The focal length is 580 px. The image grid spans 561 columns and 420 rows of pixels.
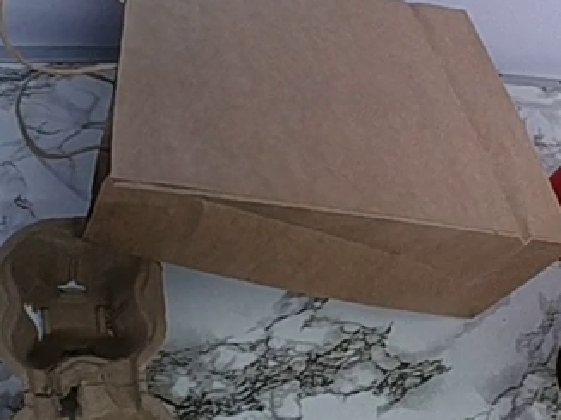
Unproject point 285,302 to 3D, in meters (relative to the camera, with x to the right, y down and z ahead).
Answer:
(0.004, 0.067, 0.417)

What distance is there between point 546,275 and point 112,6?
47.4 centimetres

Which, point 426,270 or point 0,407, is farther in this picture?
point 426,270

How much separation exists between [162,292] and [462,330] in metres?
0.244

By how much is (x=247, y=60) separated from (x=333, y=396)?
0.231 meters

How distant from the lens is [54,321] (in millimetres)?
353

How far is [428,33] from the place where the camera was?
458mm

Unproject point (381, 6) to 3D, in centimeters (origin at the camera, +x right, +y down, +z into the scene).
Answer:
(8.7, -17.4, 47.0)

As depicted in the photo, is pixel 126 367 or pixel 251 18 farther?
pixel 251 18

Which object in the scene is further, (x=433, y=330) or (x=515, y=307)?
(x=515, y=307)

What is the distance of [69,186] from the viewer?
1.370ft

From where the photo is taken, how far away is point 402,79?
394mm

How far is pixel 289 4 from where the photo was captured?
420 millimetres

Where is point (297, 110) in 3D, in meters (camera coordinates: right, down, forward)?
(0.010, -0.057, 0.330)

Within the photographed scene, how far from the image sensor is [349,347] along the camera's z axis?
41.1 cm

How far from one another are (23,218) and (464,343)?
350mm

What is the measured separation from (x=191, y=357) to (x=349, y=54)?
23.3 centimetres

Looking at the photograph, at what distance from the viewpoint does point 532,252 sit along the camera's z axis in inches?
14.27

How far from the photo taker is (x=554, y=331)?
0.473 metres

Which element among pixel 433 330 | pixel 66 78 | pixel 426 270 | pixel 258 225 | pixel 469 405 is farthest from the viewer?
pixel 66 78

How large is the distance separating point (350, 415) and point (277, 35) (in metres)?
0.265

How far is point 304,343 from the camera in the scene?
0.402 m

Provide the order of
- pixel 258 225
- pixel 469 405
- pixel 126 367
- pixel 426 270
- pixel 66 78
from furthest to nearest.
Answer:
pixel 66 78 → pixel 469 405 → pixel 426 270 → pixel 126 367 → pixel 258 225
